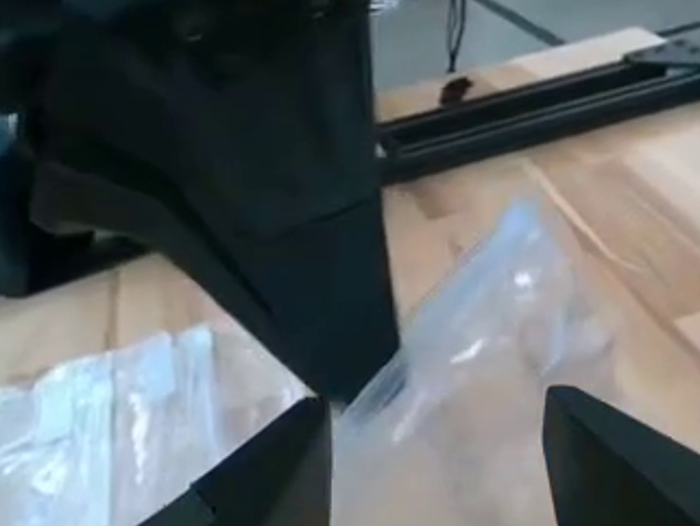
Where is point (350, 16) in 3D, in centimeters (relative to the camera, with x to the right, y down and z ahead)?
(0.0, -4.4, 13.1)

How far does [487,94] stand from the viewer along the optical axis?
2.039 feet

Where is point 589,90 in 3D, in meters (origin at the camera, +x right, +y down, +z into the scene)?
(0.205, -0.147, 0.607)

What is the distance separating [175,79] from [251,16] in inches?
0.64

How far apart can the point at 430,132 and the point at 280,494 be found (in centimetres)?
54.7

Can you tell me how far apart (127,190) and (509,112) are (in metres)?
0.511

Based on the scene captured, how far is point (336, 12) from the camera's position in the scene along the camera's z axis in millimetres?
128

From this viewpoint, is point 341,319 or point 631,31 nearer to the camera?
point 341,319

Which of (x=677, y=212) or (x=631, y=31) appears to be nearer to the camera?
(x=677, y=212)

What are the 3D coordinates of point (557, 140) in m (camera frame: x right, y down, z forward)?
(0.167, -0.098, 0.571)

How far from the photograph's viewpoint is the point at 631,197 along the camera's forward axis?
48.5 centimetres

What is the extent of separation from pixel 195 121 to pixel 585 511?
0.271ft

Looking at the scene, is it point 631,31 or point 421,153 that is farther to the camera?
point 631,31

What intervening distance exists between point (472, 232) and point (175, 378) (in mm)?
217

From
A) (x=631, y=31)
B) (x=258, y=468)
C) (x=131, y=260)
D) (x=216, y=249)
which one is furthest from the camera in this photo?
(x=631, y=31)

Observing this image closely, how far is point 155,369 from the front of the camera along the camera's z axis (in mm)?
424

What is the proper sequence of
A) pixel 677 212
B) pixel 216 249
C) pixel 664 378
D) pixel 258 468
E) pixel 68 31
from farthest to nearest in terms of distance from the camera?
pixel 677 212, pixel 664 378, pixel 216 249, pixel 68 31, pixel 258 468

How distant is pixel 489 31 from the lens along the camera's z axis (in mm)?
3076

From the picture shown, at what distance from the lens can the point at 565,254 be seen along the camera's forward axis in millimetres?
445

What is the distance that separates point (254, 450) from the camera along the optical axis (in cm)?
8.1

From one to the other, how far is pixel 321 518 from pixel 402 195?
1.524 ft

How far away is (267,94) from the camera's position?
12.5 centimetres

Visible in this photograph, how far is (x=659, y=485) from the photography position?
6.9 centimetres
